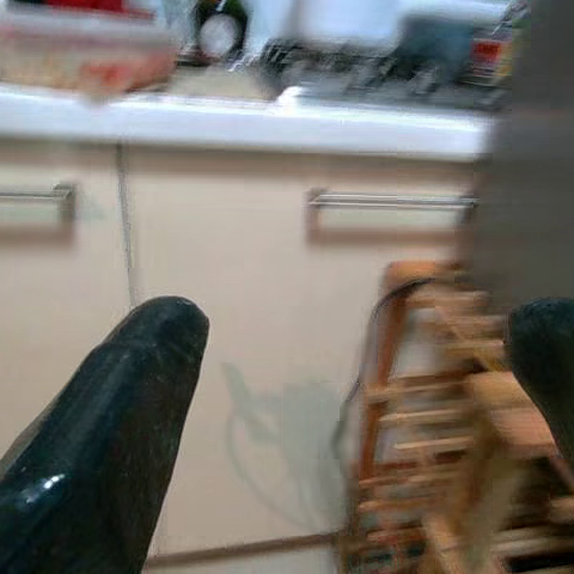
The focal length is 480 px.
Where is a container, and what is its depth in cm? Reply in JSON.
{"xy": [90, 53], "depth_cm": 38.8}
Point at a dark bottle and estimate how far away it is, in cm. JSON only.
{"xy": [220, 20], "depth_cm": 79.8}
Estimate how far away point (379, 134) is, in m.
0.443
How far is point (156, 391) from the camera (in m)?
0.074
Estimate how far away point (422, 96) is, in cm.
47.5
